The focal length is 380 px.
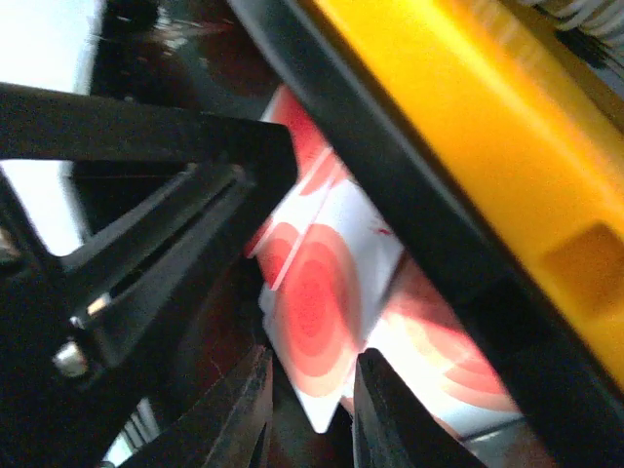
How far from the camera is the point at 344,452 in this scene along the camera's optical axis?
0.451ft

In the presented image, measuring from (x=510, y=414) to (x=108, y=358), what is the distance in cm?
9.5

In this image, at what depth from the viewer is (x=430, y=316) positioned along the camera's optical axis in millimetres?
105

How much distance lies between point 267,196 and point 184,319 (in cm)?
3.4

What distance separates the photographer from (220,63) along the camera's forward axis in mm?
135

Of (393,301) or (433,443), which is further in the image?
(393,301)

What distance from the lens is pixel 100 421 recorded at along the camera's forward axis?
0.064m

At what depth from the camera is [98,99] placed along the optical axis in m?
0.061

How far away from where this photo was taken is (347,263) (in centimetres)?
11.7

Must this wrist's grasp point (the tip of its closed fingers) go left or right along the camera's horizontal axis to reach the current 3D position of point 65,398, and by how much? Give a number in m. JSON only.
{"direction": "left", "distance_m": 0.041}

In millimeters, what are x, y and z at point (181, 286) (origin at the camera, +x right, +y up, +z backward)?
(-26, -11, -77)

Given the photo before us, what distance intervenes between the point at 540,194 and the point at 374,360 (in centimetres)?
5.7

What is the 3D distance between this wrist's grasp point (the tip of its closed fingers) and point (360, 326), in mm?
23

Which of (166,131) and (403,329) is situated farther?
(403,329)

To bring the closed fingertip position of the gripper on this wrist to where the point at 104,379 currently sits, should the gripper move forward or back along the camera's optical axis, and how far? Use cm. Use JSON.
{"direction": "back", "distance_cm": 3.1}

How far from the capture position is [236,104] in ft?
0.507

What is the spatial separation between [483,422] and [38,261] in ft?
0.358

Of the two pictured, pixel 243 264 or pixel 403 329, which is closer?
pixel 403 329

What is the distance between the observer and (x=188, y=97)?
144 millimetres

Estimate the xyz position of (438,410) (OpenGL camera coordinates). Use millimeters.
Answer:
(36, -51, -109)

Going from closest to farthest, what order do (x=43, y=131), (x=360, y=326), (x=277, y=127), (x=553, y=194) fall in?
(x=553, y=194)
(x=43, y=131)
(x=277, y=127)
(x=360, y=326)

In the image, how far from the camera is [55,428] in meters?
0.059

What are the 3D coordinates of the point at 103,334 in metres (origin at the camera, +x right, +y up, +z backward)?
(-0.040, -0.020, -0.072)

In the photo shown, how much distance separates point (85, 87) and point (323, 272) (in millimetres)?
97

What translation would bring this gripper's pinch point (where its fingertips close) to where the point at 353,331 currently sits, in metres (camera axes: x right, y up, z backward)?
(0.011, 0.002, -0.021)

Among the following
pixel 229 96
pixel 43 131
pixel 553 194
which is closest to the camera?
pixel 553 194

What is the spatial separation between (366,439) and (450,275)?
0.055m
